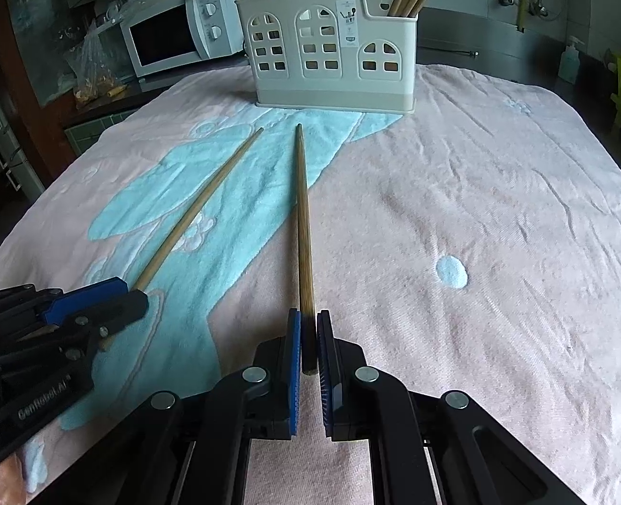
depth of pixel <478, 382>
I'd estimate 108 millimeters.
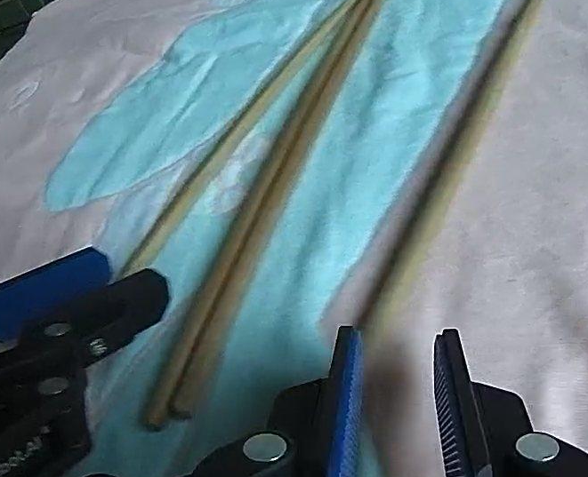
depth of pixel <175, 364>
I'd estimate 166 millimeters.
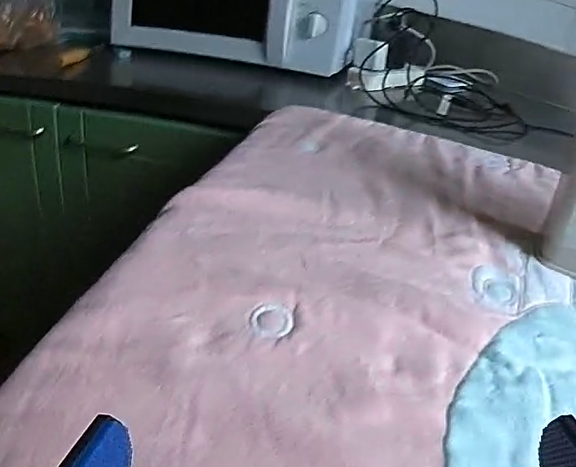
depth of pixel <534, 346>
I'd estimate 297 millimeters.
